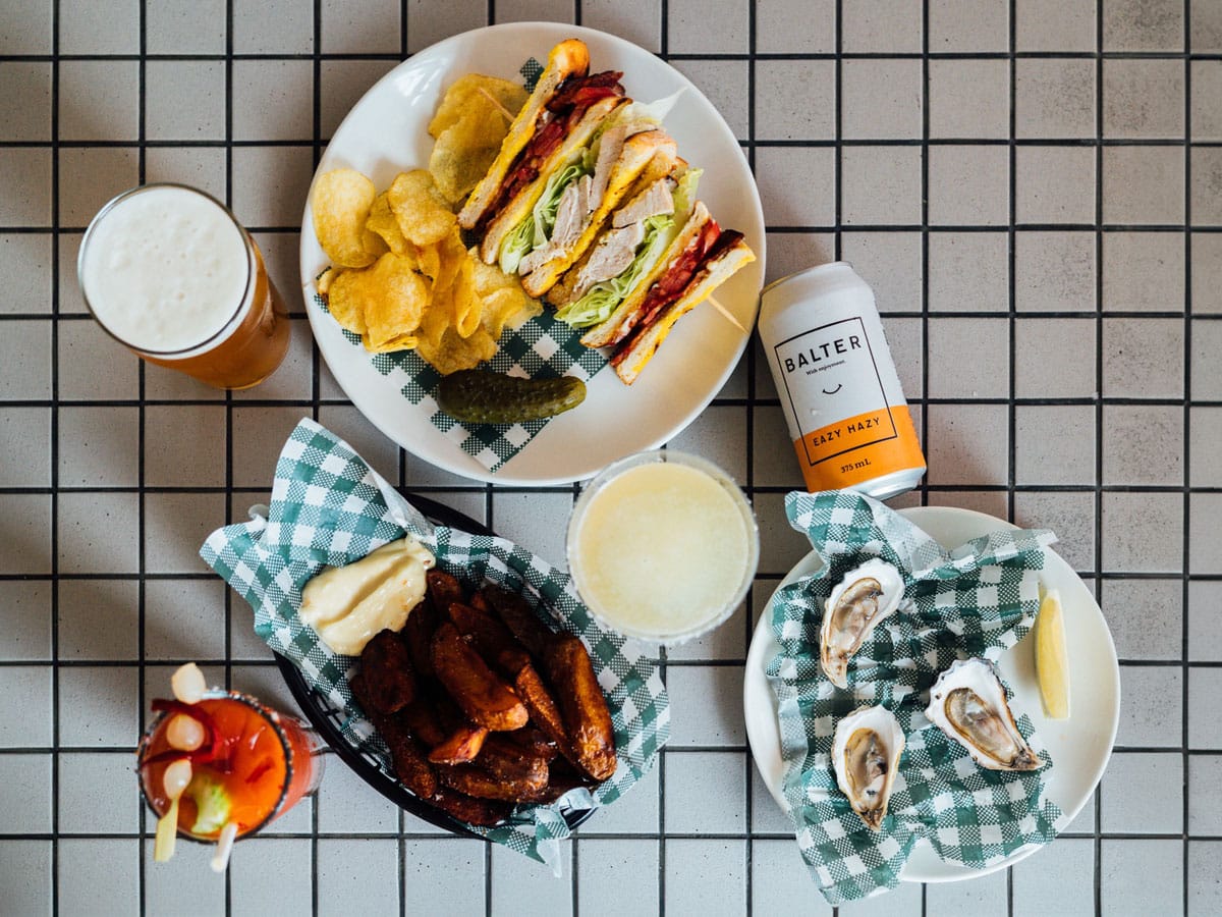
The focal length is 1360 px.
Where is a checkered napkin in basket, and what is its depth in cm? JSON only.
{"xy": [372, 519], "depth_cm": 74.6}
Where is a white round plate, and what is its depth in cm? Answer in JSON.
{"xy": [609, 399], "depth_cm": 76.3}
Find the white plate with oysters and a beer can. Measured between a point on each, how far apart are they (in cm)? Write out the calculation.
White plate with oysters: pixel (1018, 671), depth ≈ 76.0 cm
Beer can: pixel (839, 384), depth ≈ 72.4 cm
Gap across the image ≈ 19.1 cm
Depth gap = 76.0 - 72.4 = 3.6 cm
Straight-line distance = √(gap across the image² + depth gap²) = √(19.1² + 3.6²) = 19.4 cm
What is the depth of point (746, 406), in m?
0.785
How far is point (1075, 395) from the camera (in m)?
0.796
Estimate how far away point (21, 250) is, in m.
0.791
